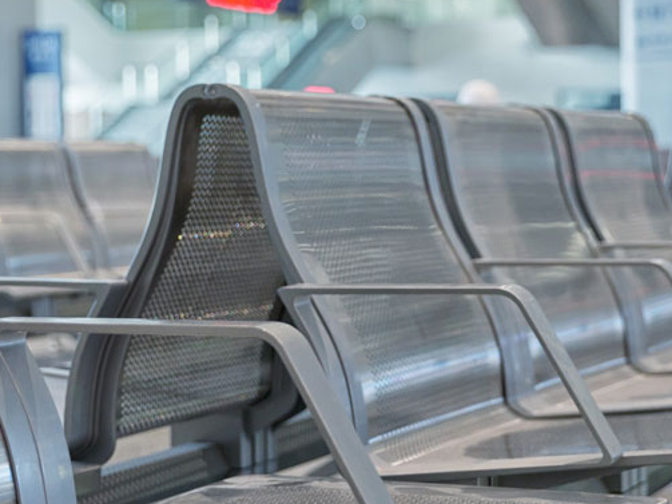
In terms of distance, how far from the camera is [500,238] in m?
3.07

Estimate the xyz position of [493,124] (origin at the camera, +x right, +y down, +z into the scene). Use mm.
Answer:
(308, -248, 3176)

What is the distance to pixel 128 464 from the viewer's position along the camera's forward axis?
2.40 meters

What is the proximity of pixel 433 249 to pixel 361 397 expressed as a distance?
20.0 inches

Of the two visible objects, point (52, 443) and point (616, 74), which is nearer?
point (52, 443)

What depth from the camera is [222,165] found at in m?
2.33

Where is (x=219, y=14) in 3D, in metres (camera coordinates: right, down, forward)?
(-1.86, -3.82, 26.33)

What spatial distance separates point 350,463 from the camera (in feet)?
4.96

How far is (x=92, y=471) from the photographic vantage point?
2.29 meters

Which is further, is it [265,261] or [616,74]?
[616,74]

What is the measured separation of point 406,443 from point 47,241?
10.6 feet

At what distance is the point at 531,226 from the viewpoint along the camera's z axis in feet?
10.6

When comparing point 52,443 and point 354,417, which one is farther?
point 354,417

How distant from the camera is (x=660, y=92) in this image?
15.0 meters

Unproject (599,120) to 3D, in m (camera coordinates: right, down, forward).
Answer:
(0.61, -0.30, 3.76)

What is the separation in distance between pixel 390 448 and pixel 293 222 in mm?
353

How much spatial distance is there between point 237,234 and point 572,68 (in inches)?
990

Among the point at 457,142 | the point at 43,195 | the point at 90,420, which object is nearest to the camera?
the point at 90,420

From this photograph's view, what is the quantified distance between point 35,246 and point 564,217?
2.41m

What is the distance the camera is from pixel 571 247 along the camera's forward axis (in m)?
3.34

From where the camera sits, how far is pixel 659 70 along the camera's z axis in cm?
1503

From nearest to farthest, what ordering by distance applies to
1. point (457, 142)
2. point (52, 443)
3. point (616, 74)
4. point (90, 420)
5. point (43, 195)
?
point (52, 443), point (90, 420), point (457, 142), point (43, 195), point (616, 74)

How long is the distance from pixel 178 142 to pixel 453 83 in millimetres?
26170
